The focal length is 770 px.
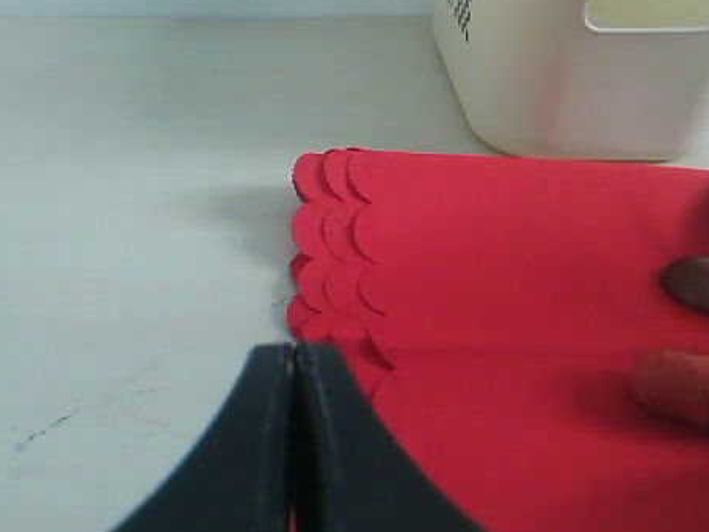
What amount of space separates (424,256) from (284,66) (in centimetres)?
25.0

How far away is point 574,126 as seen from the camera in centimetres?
46.6

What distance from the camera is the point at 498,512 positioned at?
0.976 ft

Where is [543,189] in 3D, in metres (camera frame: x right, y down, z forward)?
(0.106, -0.044, 0.443)

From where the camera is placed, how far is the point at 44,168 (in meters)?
0.462

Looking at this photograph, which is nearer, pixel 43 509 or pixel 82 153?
pixel 43 509

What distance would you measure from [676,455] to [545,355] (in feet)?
0.208

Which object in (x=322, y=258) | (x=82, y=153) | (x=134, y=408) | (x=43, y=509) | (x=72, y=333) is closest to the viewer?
(x=43, y=509)

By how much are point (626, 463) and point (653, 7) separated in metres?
0.333

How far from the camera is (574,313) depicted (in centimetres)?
38.1

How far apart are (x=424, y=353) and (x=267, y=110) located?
0.808 ft

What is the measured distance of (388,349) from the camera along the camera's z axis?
0.354 meters

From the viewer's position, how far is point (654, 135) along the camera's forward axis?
1.558ft

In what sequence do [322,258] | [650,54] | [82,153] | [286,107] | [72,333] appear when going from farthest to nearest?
[286,107] > [82,153] > [650,54] > [322,258] > [72,333]

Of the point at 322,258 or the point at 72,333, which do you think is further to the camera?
the point at 322,258

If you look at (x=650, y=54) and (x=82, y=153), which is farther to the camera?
(x=82, y=153)

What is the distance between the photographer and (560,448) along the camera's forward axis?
0.321 m

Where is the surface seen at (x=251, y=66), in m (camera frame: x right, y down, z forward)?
(-0.078, -0.153, 0.577)

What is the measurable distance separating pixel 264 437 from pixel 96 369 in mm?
278

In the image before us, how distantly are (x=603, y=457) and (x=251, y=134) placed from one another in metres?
0.293

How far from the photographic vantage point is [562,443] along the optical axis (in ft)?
1.059

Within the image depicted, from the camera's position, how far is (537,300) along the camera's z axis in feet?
1.263

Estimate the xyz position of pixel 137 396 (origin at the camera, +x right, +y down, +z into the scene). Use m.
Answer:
(-0.094, 0.056, 0.335)
